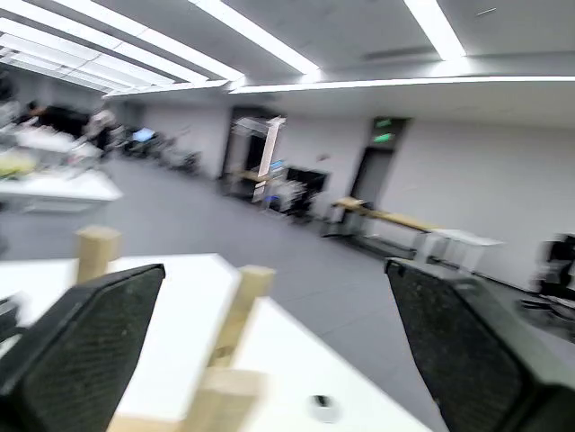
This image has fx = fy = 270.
Report the depth value at the spot at pixel 465,418. (in cm) Number only. 6.1
Can you tell how much farther the camera is from the spot at pixel 137,310 than from the spot at pixel 14,353 in cm? Number only. 3.3
How far would I have to move to get from the spot at pixel 436,317 to the spot at pixel 412,276 in a straight line in cm? Number only. 1.4
Which of the two, the spot at pixel 158,265 or the spot at pixel 436,317, is further from the camera? spot at pixel 158,265
how far away is the spot at pixel 465,418 from the spot at pixel 137,310
(in cm) Number only. 8.9
